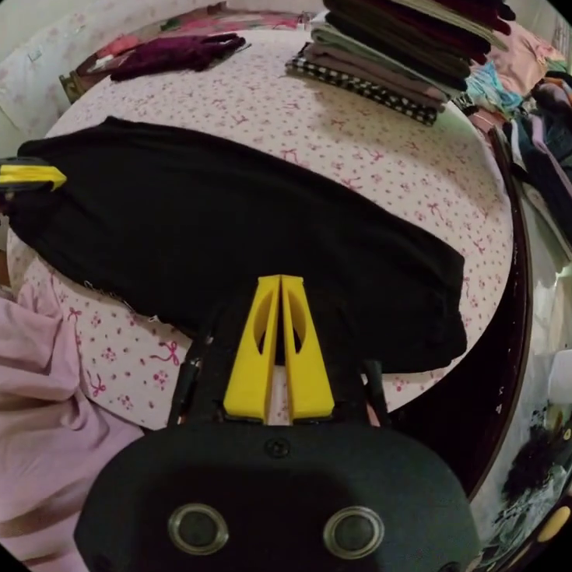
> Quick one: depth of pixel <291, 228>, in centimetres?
32.0 centimetres.
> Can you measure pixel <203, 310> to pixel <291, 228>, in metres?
0.172 metres.
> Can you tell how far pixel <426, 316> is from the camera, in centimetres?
29.1 centimetres.
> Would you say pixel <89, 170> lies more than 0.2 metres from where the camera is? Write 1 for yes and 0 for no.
1
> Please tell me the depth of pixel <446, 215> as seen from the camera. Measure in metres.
0.369 metres.
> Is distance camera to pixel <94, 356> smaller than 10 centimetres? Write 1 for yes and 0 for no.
0
